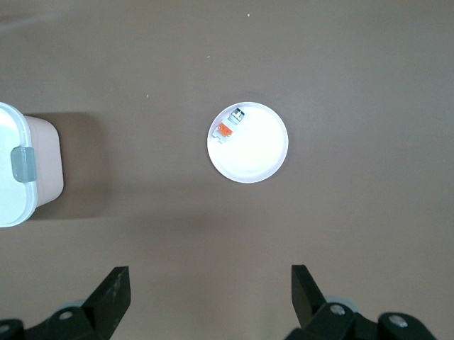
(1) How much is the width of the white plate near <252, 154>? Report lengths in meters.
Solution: around 0.183 m
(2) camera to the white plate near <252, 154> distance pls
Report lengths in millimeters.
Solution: around 637 mm
